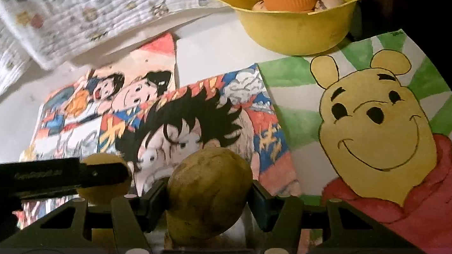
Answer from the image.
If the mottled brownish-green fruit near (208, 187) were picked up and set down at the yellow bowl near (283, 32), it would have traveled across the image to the right.
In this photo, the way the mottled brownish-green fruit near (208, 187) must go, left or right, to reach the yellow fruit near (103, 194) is left.
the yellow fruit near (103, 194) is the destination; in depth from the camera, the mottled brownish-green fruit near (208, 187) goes farther
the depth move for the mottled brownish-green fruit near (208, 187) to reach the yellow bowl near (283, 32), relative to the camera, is farther
